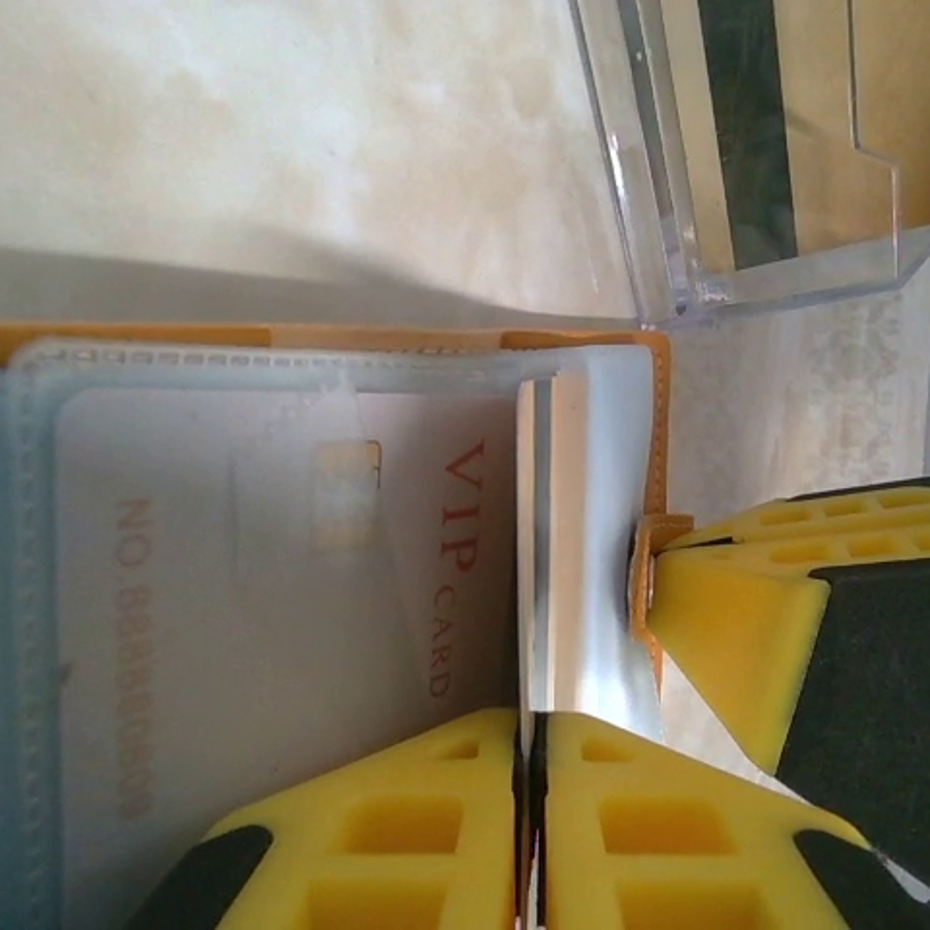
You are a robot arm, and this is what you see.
Q: The gripper needs to line up with the white card at <287, 566>; what side-to-side move does that take?
A: left 2.4cm
Q: From the wrist camera's point of view, how high or low is the white card at <287, 566> relative to the gripper's aim?
A: up 3.1cm
